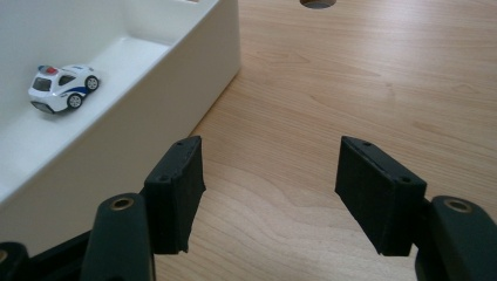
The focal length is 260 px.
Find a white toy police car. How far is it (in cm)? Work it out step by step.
Pixel: (62, 86)
Edge pixels: (63, 68), (64, 108)
Size in pixels = sqrt((64 - 63)^2 + (108 - 68)^2) = 40 px
Actual size ≈ 4.1 cm
Depth = focal length * actual size / size in pixels = 260 * 4.1 / 40 = 26.6 cm
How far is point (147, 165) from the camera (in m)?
0.184
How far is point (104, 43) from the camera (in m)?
0.316
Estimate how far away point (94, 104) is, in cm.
26.7
